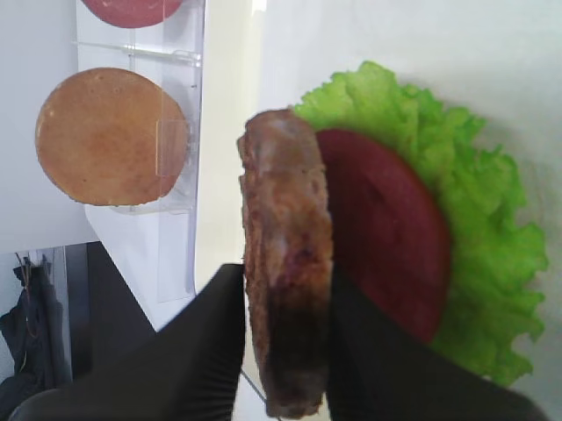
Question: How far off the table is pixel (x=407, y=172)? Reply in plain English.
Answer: Its height is 27 mm.

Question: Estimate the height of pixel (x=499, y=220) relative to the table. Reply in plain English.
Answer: It's 23 mm up.

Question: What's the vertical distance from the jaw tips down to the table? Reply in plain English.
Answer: The drop is 61 mm.

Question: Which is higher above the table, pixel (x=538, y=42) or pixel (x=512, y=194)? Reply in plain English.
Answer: It's pixel (x=512, y=194).

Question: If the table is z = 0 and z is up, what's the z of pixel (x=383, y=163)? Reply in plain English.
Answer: It's 30 mm up.

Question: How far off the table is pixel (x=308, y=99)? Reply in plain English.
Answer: It's 24 mm up.

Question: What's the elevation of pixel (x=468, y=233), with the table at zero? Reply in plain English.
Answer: It's 23 mm up.

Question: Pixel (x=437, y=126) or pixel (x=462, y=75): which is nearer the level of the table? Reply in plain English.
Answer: Pixel (x=462, y=75) is lower.

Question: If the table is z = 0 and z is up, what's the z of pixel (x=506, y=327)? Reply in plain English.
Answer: It's 22 mm up.

